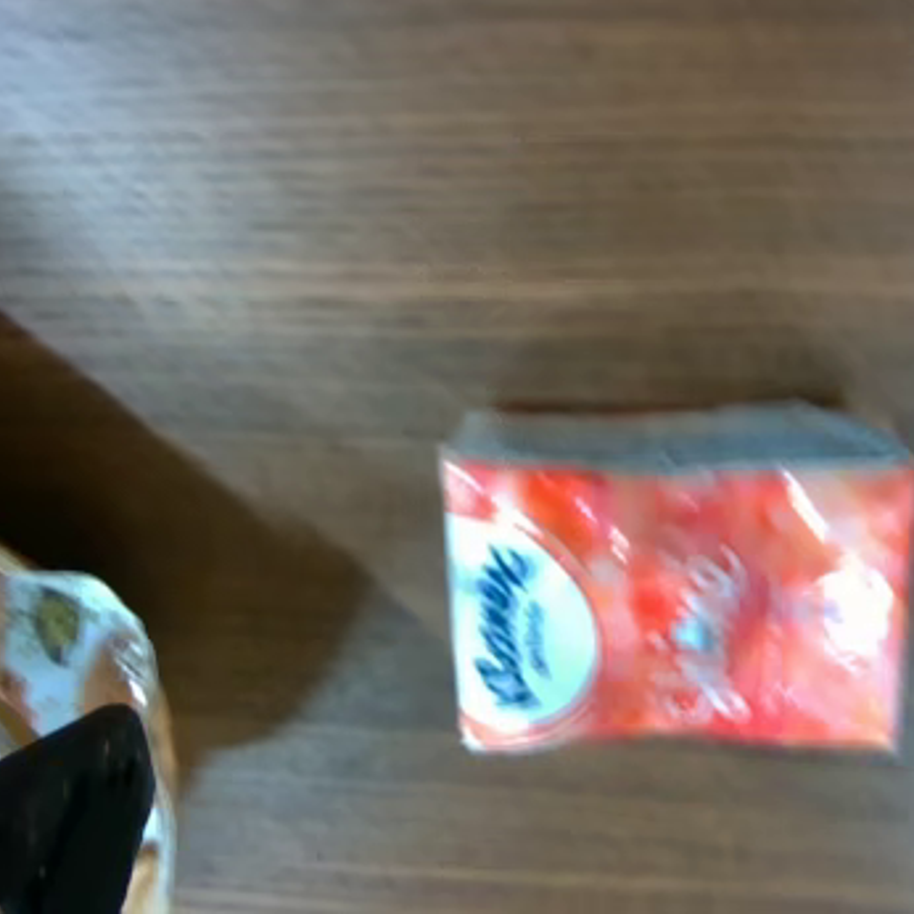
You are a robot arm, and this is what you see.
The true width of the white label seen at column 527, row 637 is 2 centimeters.
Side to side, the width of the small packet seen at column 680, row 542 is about 7 centimeters.
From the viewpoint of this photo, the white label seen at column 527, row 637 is 13 centimeters away.
